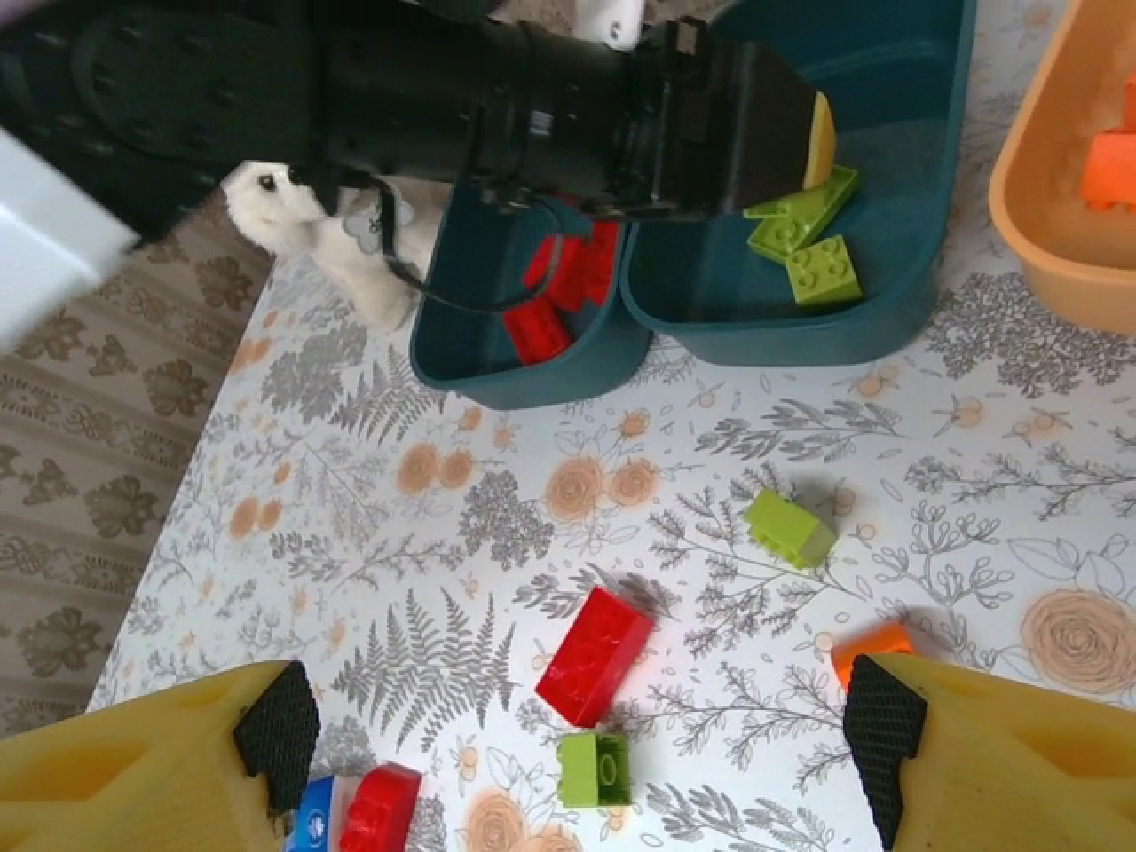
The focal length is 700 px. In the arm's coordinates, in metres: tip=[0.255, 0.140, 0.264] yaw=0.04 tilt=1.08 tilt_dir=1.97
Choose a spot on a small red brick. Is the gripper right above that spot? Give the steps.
Small red brick: at (384, 808)
Going straight down, the gripper lands at: (923, 779)
Gap right in the picture: about -0.282 m
Gap up in the picture: about -0.003 m
Picture right, in the arm's axes = (cos(yaw), sin(yaw)) = (cos(0.04), sin(0.04)) = (0.999, 0.040)
Picture up, in the arm's axes = (-sin(yaw), cos(yaw)) = (-0.040, 0.999)
Move = gap right * picture right + gap up * picture up = -0.282 * (0.999, 0.040) + (-0.003) * (-0.040, 0.999) = (-0.282, -0.014) m
Goal = tip + move = (0.255, 0.140) + (-0.282, -0.014) = (-0.027, 0.126) m
Length of the move = sqrt((-0.282)^2 + (-0.014)^2) = 0.282 m
Lined up (within 0.02 m)? 0.282 >= 0.02, so no
